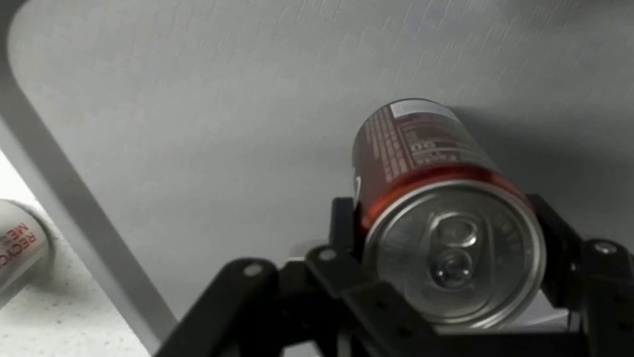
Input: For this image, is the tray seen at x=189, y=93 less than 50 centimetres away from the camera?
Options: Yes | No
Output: Yes
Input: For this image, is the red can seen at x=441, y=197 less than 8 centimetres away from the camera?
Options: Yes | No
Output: No
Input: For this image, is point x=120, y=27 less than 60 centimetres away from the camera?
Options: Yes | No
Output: Yes
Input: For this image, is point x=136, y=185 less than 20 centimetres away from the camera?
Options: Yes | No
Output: No
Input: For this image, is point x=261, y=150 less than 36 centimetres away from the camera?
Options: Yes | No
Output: Yes
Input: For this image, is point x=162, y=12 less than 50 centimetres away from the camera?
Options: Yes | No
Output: Yes
